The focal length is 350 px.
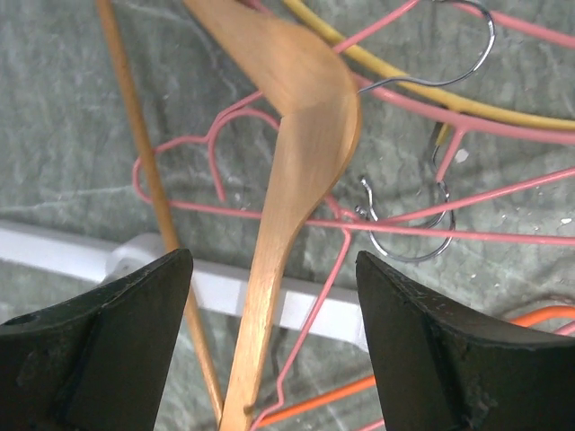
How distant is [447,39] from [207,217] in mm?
193

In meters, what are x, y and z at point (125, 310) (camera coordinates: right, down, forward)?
(-0.045, 0.026, 0.097)

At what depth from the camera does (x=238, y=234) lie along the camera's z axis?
260mm

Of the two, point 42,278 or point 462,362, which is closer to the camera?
point 462,362

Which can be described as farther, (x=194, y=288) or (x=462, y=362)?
(x=194, y=288)

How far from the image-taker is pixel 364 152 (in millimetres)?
221

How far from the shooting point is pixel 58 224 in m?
0.309

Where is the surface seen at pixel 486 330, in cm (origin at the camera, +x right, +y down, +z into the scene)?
(4.2, 2.4, 7.3)

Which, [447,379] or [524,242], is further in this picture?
[524,242]

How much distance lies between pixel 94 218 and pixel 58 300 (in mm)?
103

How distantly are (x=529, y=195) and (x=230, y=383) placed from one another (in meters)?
0.227

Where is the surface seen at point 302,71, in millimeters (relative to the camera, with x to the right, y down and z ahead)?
(8, -77, 184)

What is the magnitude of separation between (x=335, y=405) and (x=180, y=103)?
10.07 inches

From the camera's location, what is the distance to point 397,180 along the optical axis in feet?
0.718

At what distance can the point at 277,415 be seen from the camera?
10.79 inches

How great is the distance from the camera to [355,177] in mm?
226

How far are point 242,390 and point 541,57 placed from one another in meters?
0.271

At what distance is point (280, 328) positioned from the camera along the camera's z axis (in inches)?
10.65

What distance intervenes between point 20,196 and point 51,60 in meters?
0.126

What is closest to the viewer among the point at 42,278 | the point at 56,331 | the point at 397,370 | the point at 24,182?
the point at 56,331

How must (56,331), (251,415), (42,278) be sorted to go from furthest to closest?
(42,278)
(251,415)
(56,331)

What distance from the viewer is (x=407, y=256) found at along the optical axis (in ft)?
0.753

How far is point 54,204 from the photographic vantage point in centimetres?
30.5
